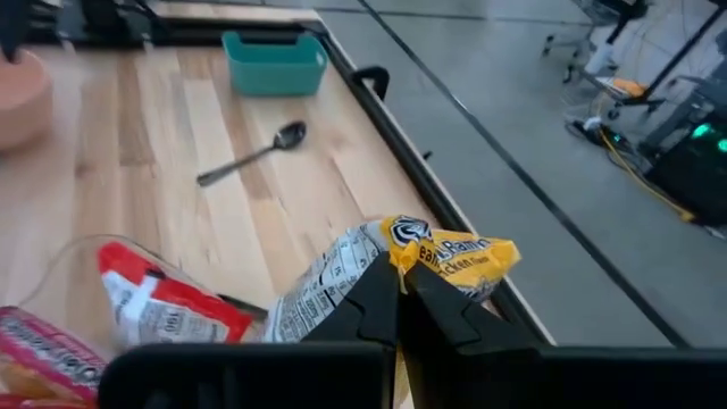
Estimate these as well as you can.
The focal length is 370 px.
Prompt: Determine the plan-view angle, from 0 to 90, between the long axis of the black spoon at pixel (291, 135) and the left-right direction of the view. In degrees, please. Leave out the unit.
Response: 45

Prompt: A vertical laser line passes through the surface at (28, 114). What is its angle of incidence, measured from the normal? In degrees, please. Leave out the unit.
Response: 75

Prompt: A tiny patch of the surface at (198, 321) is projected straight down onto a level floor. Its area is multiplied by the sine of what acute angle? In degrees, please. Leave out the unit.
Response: 57

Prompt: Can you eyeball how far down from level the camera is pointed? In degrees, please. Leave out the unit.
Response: 46

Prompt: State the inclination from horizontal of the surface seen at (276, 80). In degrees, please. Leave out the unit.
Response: 86

